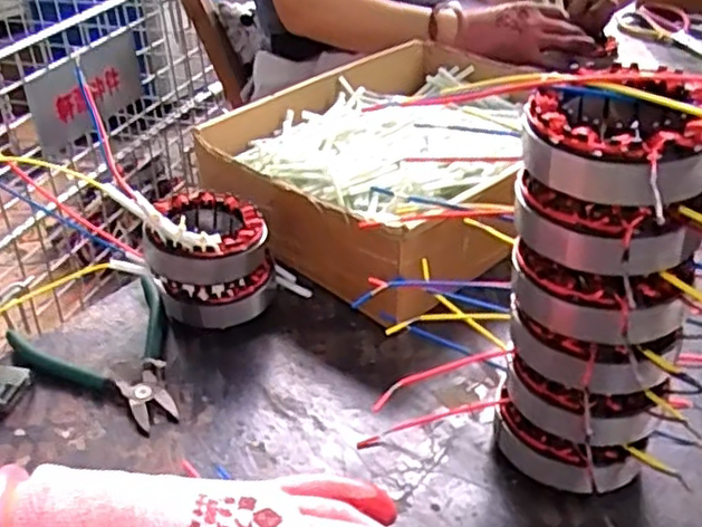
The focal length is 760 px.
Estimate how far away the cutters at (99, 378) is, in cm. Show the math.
Edges: (15, 362), (162, 302)
True size: about 11.3 cm
Size in pixels = sqrt((162 - 15)^2 + (362 - 302)^2) = 159 px
Distance from the camera = focal length * true size / size in pixels = 760 * 11.3 / 159 = 54.0 cm
